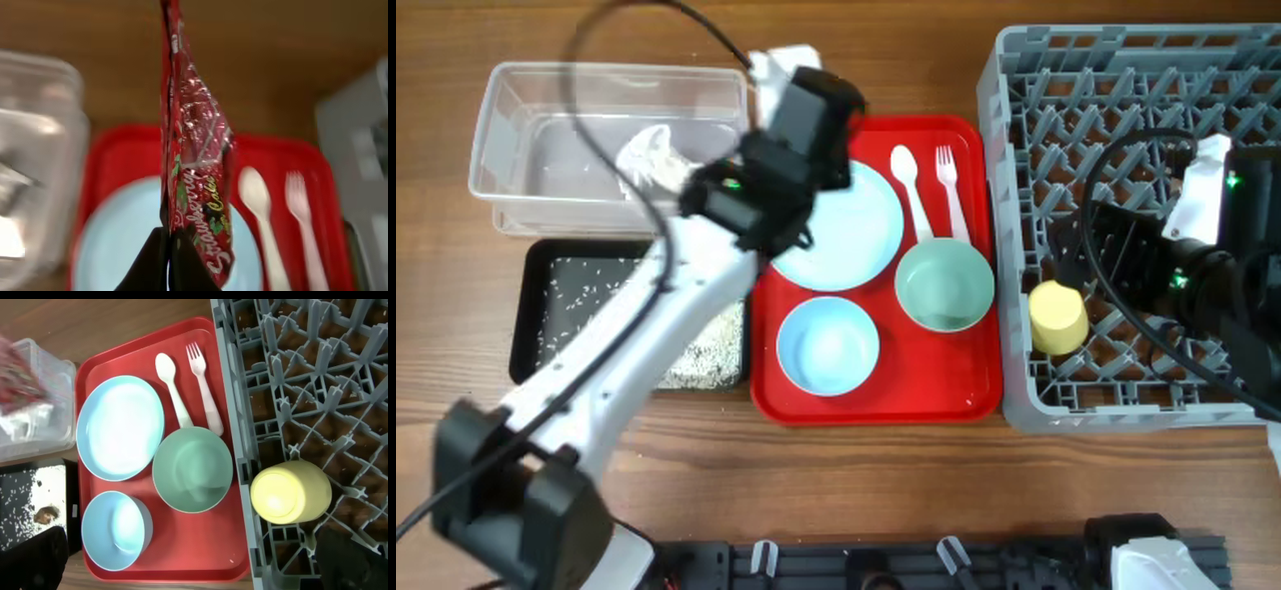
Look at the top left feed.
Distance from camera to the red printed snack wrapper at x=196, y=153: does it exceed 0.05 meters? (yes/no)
Yes
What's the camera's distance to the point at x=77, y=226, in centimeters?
Roughly 27.0 centimeters from the viewpoint.
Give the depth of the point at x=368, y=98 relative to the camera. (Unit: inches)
About 12.3 inches from the camera.
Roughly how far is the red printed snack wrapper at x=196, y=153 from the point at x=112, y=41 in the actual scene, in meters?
It's about 0.316 meters.
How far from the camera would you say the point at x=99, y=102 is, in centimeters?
The point at x=99, y=102 sits about 33.5 centimeters away.
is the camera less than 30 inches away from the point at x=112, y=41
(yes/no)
Yes
